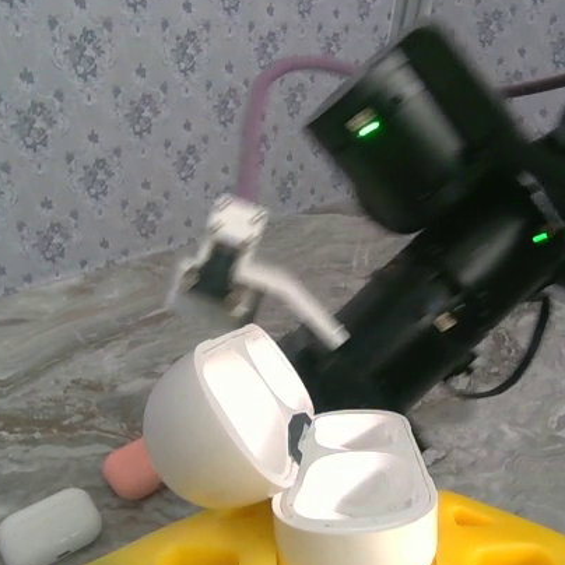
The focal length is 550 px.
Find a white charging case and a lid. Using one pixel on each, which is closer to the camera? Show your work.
White charging case: pixel (60, 525), depth ≈ 35.5 cm
Lid: pixel (223, 410), depth ≈ 7.2 cm
Comparison: 7.2 < 35.5
Closer: lid
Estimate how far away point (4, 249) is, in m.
0.576
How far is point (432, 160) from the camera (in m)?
0.204
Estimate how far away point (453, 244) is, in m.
0.219
